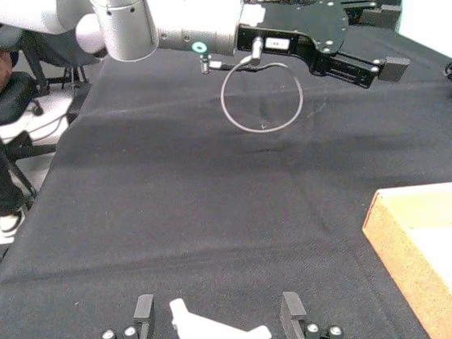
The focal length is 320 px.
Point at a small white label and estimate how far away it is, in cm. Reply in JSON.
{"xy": [279, 43], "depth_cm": 29.0}
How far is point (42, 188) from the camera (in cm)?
31.6
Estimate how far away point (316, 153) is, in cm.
33.2
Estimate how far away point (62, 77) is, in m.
2.357
